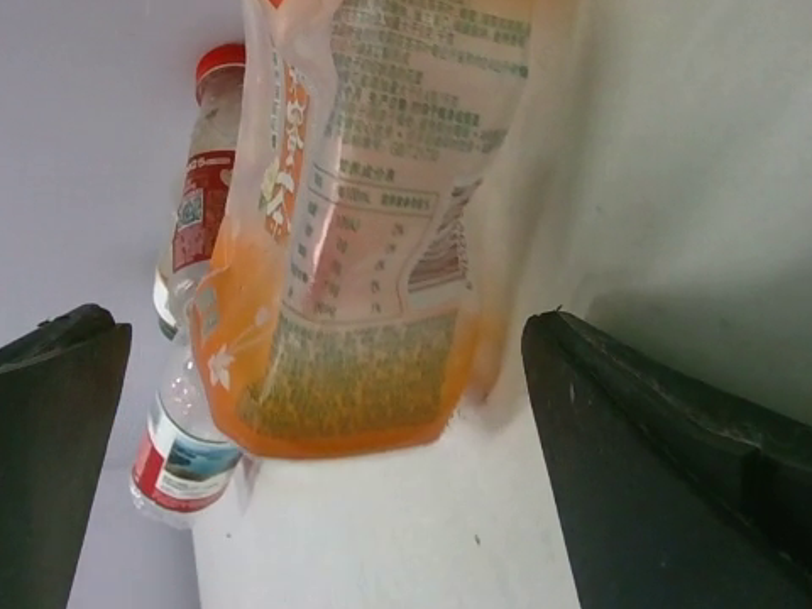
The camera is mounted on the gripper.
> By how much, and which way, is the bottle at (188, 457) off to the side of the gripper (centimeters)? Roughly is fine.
8 cm left
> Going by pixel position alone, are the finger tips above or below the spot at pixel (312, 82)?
below
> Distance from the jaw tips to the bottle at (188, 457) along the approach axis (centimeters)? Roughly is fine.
8 cm
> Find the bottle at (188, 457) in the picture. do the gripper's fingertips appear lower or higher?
higher
